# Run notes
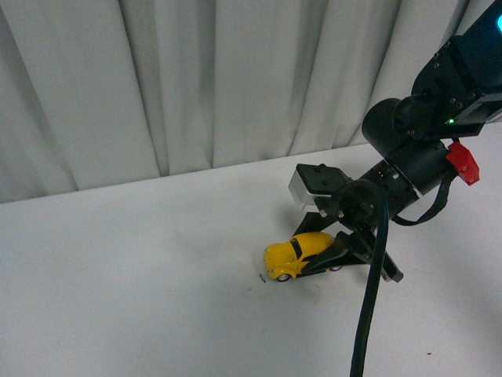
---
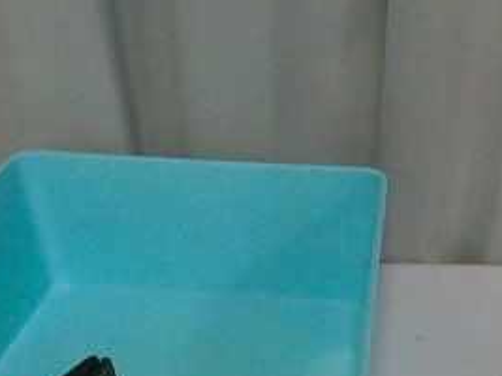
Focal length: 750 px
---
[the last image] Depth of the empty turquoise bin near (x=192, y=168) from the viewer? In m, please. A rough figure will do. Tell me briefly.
Maybe 0.47 meters.

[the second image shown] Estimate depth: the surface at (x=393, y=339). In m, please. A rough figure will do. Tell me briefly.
Approximately 0.47 meters.

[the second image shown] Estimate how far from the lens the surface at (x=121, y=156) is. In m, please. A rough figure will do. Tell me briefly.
Depth: 0.48 meters.

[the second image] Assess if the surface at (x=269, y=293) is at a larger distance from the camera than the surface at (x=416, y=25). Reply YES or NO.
YES.

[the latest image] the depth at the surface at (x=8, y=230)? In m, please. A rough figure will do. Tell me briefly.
Looks like 0.49 meters.

